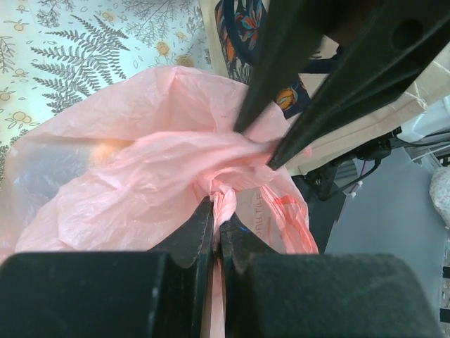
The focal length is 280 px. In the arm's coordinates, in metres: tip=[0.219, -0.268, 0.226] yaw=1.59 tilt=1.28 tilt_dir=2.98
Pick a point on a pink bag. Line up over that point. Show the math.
Pink bag: at (129, 136)
Spot straight below the gripper: (126, 239)
Offset right in the picture: about -0.032 m
Offset up in the picture: about 0.076 m
Picture right, in the arm's axes = (cos(yaw), sin(yaw)) = (cos(1.59), sin(1.59)) = (-0.019, 1.000)
Picture up, in the arm's axes = (-sin(yaw), cos(yaw)) = (-1.000, -0.019)
Move = offset right * picture right + offset up * picture up = -0.032 * (-0.019, 1.000) + 0.076 * (-1.000, -0.019) = (-0.075, -0.033) m
New position = tip + move = (0.219, -0.268) + (-0.075, -0.033) = (0.144, -0.301) m
Distance to move = sqrt((-0.075)^2 + (-0.033)^2) = 0.082 m
Lined up to begin with (within 0.02 m)? 0.082 >= 0.02, so no
